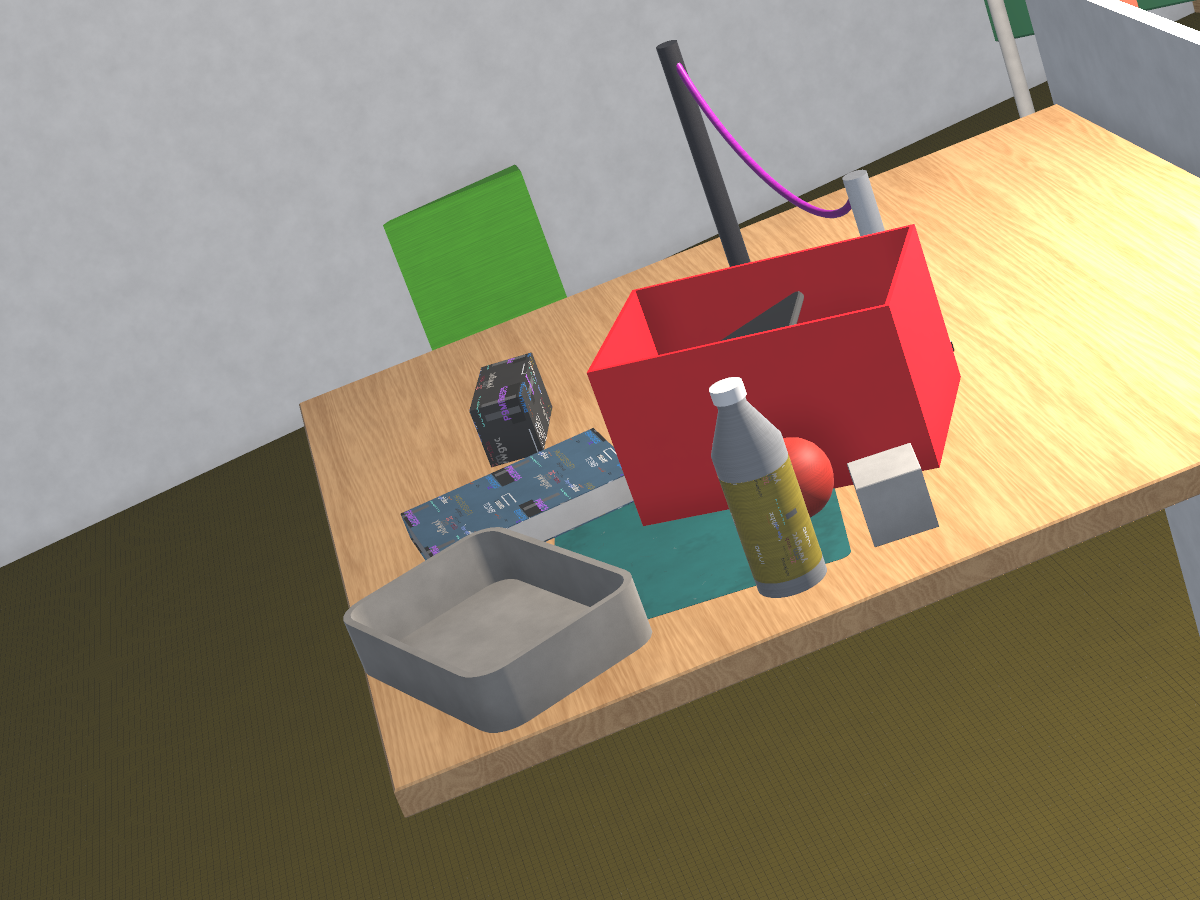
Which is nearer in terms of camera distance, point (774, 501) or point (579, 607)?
point (774, 501)

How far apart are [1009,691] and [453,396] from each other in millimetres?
1078

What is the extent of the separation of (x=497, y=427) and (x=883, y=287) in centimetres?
46.7

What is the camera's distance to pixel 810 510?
221.6 cm

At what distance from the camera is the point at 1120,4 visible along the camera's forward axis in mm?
2769

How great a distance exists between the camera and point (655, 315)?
2.463m

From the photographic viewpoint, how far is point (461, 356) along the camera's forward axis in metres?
2.988

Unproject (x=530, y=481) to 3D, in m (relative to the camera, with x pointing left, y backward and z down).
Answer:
(0.071, -2.466, 0.032)

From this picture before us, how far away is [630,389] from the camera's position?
2.286 meters

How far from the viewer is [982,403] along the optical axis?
2.346m

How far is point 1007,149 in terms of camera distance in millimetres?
3003

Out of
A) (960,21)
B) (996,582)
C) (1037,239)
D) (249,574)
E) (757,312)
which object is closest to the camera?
(757,312)

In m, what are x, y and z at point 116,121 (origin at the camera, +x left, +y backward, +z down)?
(1.053, -5.238, -0.716)

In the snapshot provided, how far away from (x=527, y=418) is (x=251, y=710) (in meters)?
1.849

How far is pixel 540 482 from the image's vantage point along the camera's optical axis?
245.5 centimetres

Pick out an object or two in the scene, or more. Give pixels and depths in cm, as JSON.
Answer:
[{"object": "box", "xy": [511, 409], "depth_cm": 259.3}, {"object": "bin", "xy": [493, 622], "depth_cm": 226.3}]

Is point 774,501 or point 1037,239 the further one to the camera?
point 1037,239

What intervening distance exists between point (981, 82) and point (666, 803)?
2.955 metres
